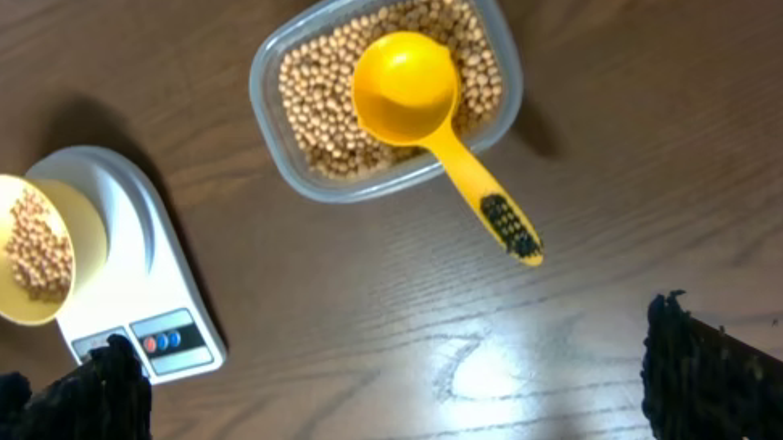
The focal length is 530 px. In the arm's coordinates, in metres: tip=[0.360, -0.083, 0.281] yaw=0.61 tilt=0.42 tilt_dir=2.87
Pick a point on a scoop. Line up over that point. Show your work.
Scoop: pixel (406, 86)
Going straight down, the gripper lands at: (481, 206)
Error right in the image ≈ -0.046 m
Error up in the image ≈ 0.069 m
Image right, in the arm's axes = (cos(yaw), sin(yaw)) = (cos(0.61), sin(0.61)) = (0.820, 0.573)
Image up, in the arm's axes = (-sin(yaw), cos(yaw)) = (-0.573, 0.820)
Move = error right × image right + error up × image up = -0.046 × (0.820, 0.573) + 0.069 × (-0.573, 0.820) = (-0.077, 0.030) m
Target = tip + move = (0.360, -0.083) + (-0.077, 0.030) = (0.283, -0.053) m
Length of the move = √((-0.077)² + 0.030²) = 0.083 m
Already lined up (within 0.02 m)? 0.083 ≥ 0.02, so no
